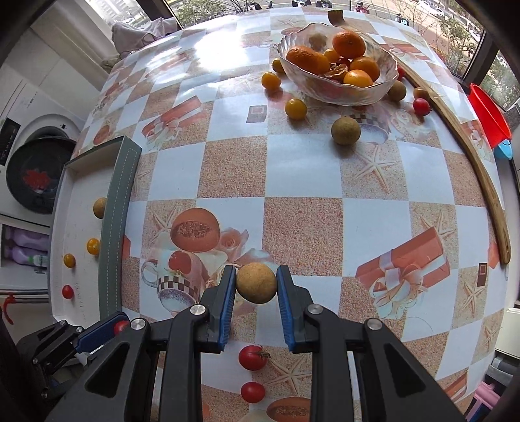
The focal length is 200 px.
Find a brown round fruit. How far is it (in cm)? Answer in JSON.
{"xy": [256, 283], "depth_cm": 10.8}
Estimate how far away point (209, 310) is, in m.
0.08
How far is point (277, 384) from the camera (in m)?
0.14
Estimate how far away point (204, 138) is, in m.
0.20
